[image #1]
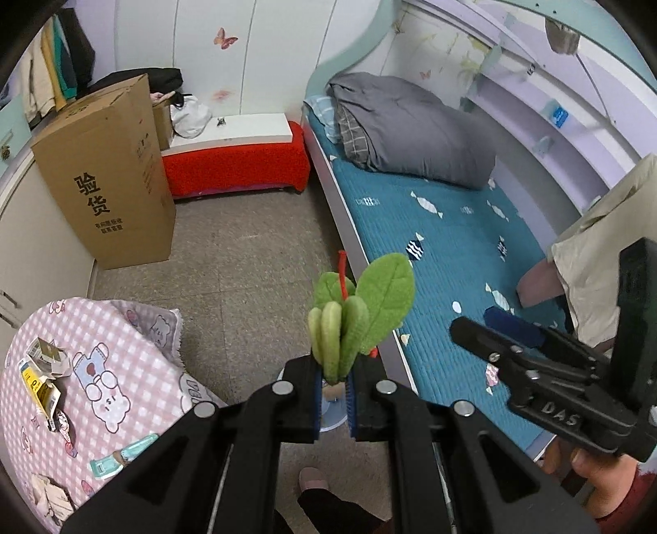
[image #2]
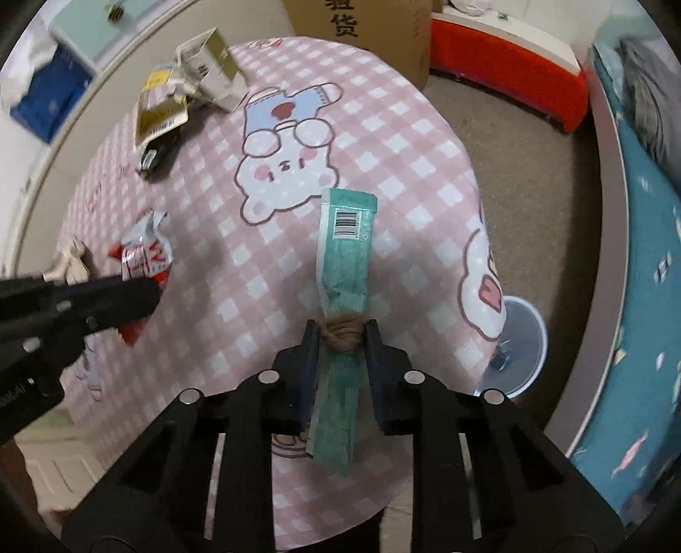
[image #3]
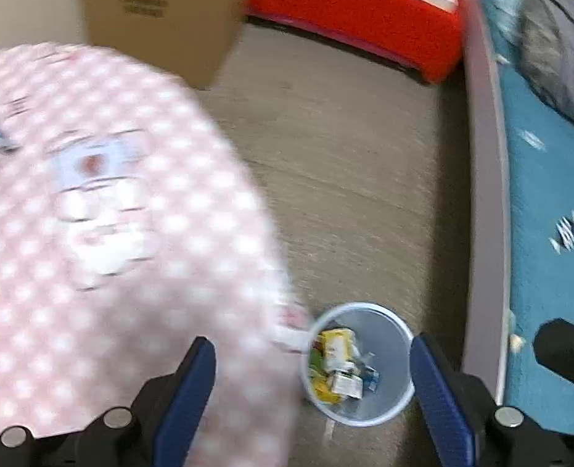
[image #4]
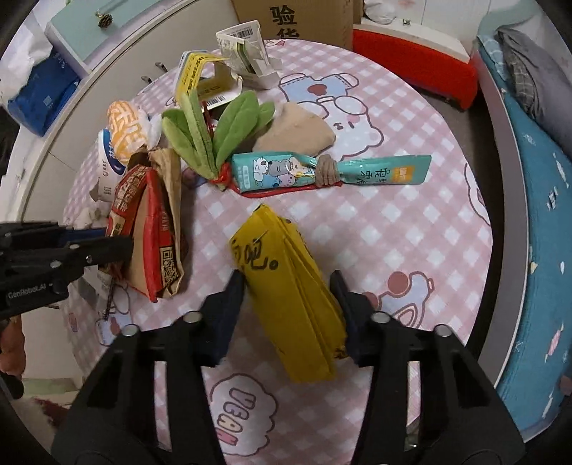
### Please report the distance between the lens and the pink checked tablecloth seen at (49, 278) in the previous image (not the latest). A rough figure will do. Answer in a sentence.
It's about 23 cm away.

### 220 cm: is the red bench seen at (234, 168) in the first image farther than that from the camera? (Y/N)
N.

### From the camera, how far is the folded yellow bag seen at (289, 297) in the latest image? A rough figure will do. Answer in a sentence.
That's 9 cm.

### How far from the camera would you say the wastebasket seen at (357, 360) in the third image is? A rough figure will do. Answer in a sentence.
That's 87 cm.

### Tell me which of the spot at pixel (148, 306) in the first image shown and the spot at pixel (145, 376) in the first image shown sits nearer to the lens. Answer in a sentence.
It looks like the spot at pixel (145, 376) in the first image shown is nearer.

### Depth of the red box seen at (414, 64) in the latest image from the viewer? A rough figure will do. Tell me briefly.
About 83 cm from the camera.

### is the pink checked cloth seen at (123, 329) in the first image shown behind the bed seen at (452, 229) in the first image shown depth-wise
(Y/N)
N.

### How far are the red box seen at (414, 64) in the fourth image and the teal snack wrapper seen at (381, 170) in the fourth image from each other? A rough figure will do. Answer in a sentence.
I get 125 cm.

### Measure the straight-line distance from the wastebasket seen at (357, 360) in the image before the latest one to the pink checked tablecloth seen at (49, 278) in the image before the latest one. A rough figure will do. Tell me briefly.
77 cm

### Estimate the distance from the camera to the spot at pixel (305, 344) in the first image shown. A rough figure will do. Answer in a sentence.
I'd estimate 103 cm.

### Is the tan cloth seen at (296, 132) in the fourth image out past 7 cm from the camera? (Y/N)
Y.

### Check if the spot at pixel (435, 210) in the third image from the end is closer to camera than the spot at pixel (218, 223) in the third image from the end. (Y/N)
Y.

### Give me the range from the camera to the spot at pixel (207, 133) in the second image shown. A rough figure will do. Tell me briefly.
Somewhere near 19 cm.

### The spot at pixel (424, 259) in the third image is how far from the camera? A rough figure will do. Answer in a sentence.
It's about 110 cm away.

